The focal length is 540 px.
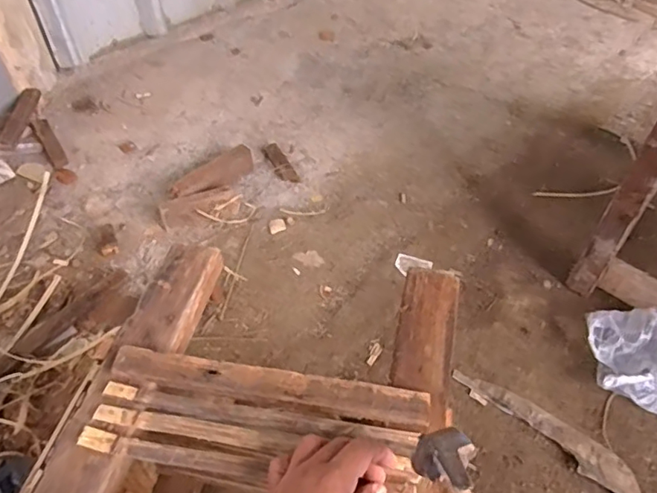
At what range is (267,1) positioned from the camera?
1.735 meters

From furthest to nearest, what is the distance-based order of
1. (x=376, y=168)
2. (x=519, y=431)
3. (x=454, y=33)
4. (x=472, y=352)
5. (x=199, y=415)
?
(x=454, y=33) > (x=376, y=168) > (x=472, y=352) > (x=519, y=431) > (x=199, y=415)

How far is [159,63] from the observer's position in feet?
4.885

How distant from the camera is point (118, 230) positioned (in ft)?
3.607

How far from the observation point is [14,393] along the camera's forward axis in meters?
0.861

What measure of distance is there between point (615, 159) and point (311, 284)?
0.794 m

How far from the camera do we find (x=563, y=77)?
1.497m

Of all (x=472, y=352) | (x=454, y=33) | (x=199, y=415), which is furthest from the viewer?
(x=454, y=33)

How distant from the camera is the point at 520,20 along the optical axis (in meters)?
1.688

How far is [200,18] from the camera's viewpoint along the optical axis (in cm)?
162.7

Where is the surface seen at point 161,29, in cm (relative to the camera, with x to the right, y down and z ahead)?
(-48.7, -63.2, 155.6)

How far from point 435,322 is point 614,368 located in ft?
1.807

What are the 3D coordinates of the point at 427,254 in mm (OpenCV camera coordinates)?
(201, 15, 1090)

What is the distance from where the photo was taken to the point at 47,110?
1.331 meters

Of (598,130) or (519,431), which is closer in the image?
(519,431)

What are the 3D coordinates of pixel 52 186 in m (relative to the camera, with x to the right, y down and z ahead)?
(-0.593, -0.129, 1.164)

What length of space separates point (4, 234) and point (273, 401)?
82.9cm

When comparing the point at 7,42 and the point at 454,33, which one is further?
the point at 454,33

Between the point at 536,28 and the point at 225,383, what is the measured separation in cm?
159.8

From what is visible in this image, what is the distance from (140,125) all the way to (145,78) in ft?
0.608

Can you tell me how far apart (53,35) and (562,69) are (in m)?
1.372

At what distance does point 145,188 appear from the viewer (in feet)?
3.899

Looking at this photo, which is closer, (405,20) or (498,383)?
(498,383)
